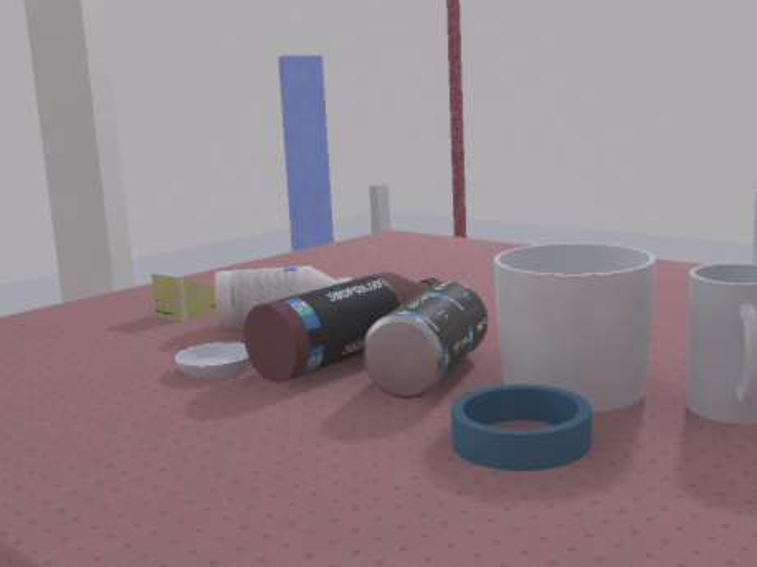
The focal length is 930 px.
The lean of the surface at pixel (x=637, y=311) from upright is 2 degrees.
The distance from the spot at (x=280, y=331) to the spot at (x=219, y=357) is 0.107 meters.
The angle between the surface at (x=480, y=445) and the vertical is 0 degrees.
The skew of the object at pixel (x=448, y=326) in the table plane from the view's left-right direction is 67 degrees.
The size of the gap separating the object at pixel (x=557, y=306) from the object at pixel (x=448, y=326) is 0.029 meters.
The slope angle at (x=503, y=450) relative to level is 90 degrees.
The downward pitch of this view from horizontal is 13 degrees.
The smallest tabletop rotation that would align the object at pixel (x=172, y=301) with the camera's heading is 38 degrees.
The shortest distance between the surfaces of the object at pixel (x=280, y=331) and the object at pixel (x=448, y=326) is 0.011 meters.
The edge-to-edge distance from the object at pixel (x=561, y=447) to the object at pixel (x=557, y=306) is 0.012 meters.
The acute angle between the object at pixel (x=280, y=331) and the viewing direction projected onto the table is 45 degrees.
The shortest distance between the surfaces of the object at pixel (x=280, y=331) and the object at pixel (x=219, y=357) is 0.006 meters.
